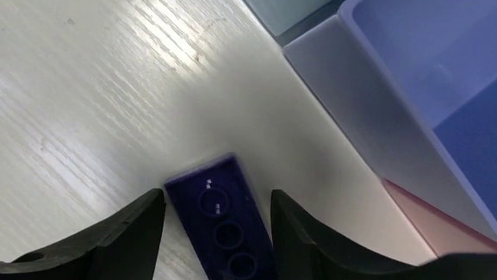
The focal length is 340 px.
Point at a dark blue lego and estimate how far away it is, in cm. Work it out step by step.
Location: (210, 196)
Edge pixels: (193, 246), (260, 218)
Span in the image = √((260 − 193)² + (246 − 218)²) = 73 px
True span ≈ 3.2 cm
Distance from the camera = focal length × true span ÷ span in the image = 340 × 3.2 ÷ 73 = 14.9 cm
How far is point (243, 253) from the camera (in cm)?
14.8
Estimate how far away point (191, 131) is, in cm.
14.5
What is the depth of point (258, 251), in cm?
15.1
